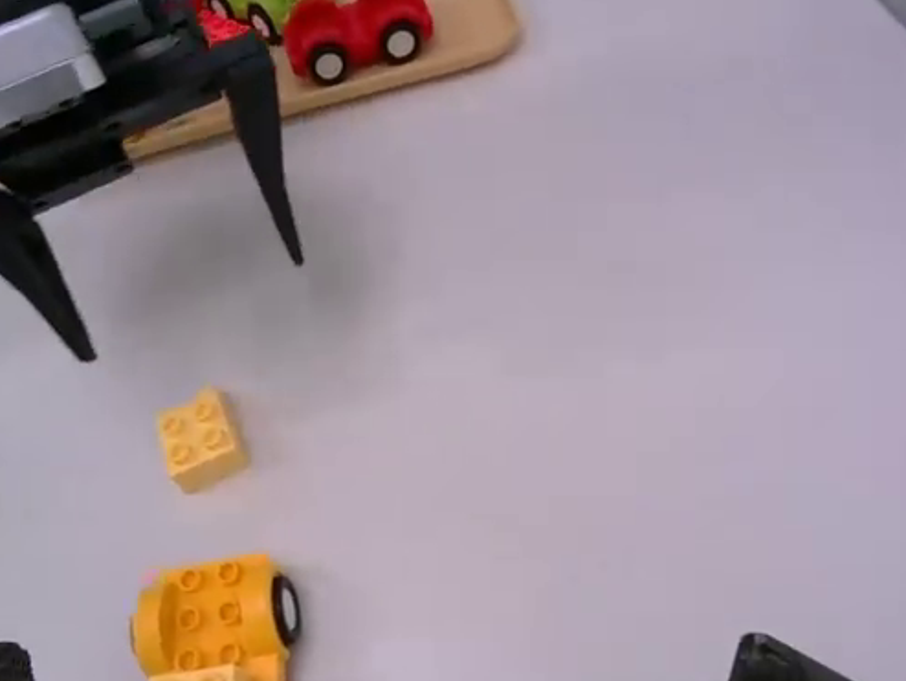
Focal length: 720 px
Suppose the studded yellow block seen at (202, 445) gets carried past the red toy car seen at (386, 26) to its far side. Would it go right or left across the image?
right
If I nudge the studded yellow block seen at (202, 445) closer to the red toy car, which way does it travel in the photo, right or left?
right
